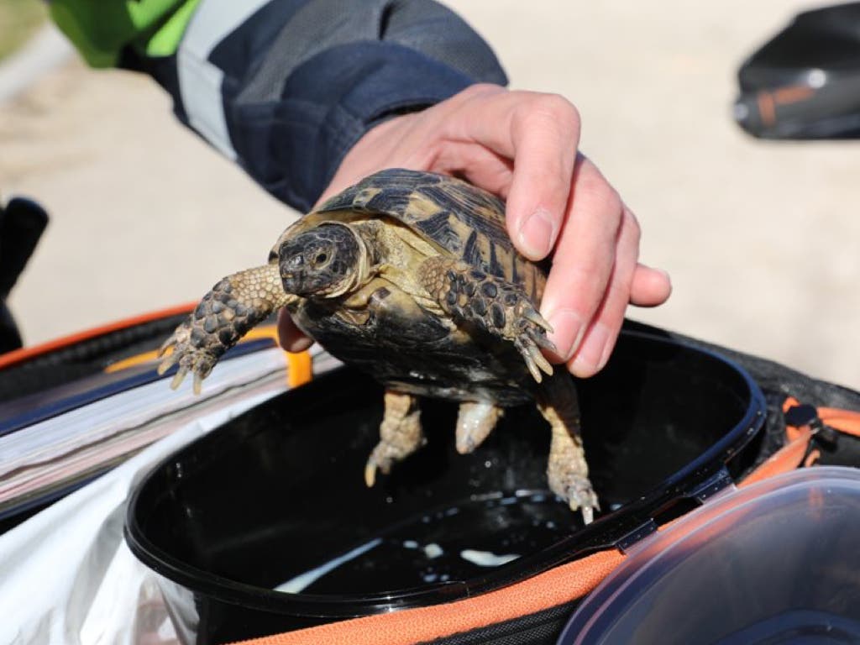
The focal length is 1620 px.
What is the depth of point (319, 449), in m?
0.742
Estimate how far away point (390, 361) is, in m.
0.668
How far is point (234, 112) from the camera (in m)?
0.826
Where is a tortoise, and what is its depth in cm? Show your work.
Position in the image: (410, 313)
Endpoints: (270, 254), (575, 389)
Apparent span = √((575 − 270)² + (389 − 254)²) = 334 px
Real span ≈ 13.5 cm
Distance from the camera = focal length × real span / apparent span = 1620 × 13.5 / 334 = 65.5 cm
